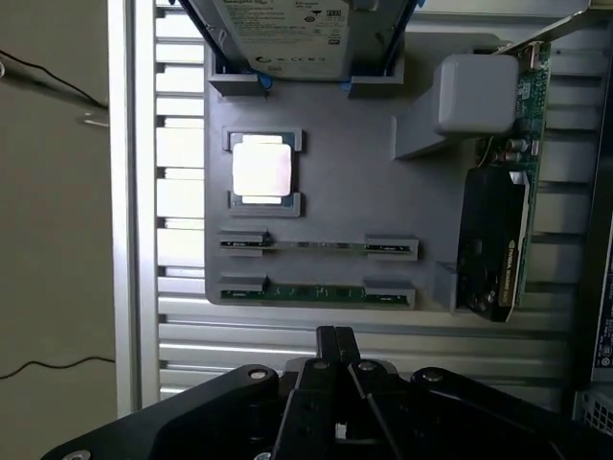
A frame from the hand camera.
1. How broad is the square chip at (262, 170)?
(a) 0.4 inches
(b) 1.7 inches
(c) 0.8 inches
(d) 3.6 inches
b
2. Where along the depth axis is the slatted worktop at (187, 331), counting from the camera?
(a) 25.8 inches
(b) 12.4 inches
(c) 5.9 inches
b
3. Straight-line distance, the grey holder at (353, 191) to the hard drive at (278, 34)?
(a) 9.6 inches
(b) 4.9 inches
b
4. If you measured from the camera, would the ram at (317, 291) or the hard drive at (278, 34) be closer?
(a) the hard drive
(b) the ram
a
